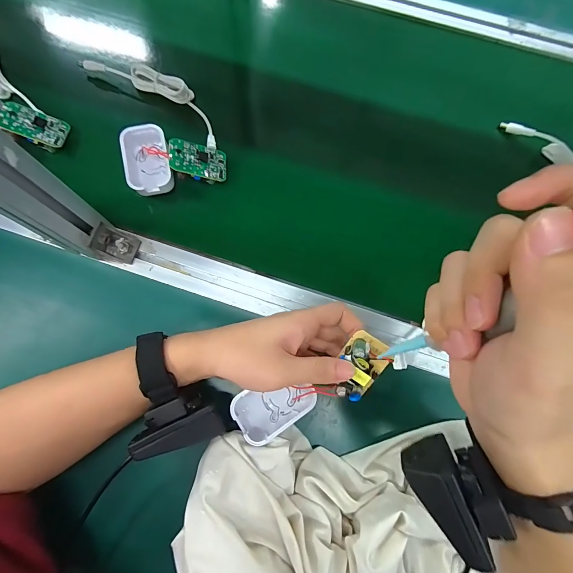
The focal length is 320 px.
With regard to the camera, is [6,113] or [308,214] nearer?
[6,113]

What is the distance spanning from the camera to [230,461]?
10.12 inches

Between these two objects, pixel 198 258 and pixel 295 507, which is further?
pixel 198 258

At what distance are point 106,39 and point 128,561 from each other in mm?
918

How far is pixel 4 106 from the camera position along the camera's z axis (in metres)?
0.35

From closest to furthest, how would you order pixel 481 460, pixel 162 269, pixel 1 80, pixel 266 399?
1. pixel 481 460
2. pixel 266 399
3. pixel 162 269
4. pixel 1 80

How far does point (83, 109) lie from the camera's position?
40.8 cm

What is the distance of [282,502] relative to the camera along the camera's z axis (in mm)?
255

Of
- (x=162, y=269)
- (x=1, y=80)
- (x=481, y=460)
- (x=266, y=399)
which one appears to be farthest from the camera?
(x=1, y=80)

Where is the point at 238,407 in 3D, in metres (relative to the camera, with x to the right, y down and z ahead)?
(-0.043, 0.108, 0.289)

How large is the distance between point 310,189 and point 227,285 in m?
0.24

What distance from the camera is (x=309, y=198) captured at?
510 millimetres

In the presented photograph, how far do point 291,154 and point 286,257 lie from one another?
0.507 feet

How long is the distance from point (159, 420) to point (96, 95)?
1.352ft

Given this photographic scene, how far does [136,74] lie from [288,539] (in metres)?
0.50

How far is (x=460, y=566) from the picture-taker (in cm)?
26.5

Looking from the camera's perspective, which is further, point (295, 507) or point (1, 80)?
point (1, 80)

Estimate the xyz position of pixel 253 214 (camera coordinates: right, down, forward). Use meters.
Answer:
(-0.049, -0.108, 0.485)

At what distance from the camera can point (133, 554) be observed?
0.28 metres

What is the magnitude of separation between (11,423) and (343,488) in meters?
0.27

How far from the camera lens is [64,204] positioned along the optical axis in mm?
274

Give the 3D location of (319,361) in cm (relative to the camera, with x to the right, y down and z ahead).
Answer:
(2.7, 6.0, 25.9)

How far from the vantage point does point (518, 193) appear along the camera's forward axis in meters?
0.13
